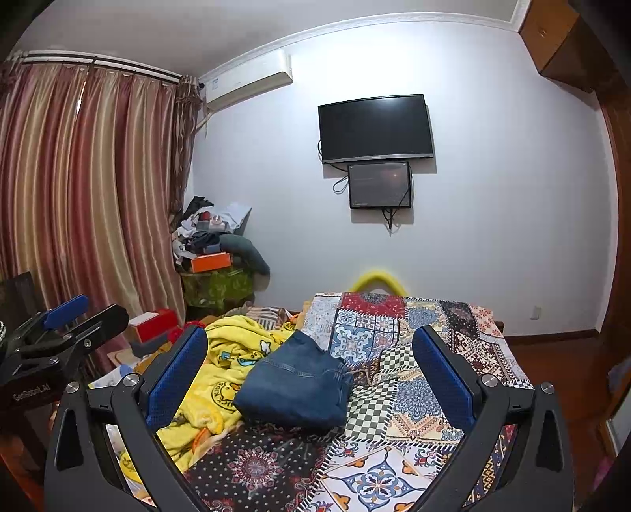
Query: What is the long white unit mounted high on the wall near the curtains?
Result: It is an air conditioner.
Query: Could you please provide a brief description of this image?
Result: The image shows a cluttered room in which clothing lies on a patterned cover, with striped curtains to the left, screens mounted on a pale wall, and black and blue gripper jaws in the foreground.
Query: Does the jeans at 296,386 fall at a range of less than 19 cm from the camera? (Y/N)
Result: N.
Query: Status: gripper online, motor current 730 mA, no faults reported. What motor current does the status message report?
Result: The reported motor current is 730 mA.
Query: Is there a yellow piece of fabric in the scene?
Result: Yes, there is a yellow piece of fabric in the scene.
